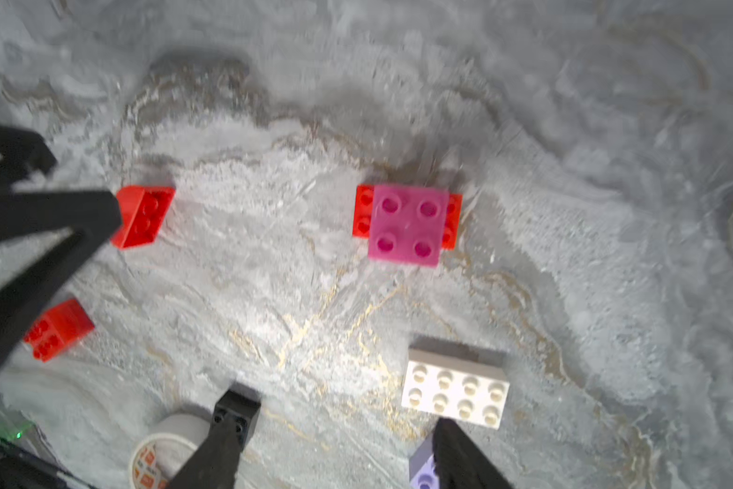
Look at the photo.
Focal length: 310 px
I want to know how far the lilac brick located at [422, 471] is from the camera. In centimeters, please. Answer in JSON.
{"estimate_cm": 22.2}
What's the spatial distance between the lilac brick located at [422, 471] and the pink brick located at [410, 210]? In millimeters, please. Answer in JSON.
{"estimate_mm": 184}
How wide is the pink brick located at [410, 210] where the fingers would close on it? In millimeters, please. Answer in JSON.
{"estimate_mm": 32}
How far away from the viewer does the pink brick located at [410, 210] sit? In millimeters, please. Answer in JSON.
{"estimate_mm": 137}
